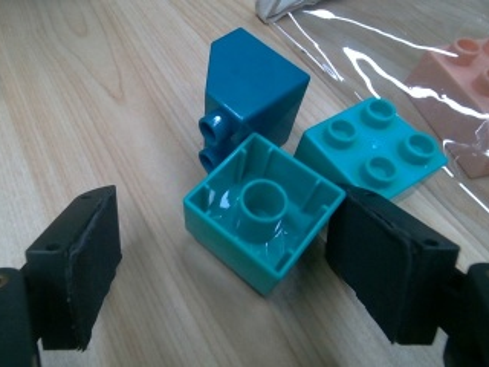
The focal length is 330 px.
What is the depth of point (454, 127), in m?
0.12
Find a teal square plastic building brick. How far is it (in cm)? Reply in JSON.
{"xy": [277, 217], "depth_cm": 8.1}
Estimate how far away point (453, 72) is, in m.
0.12
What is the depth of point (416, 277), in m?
0.06
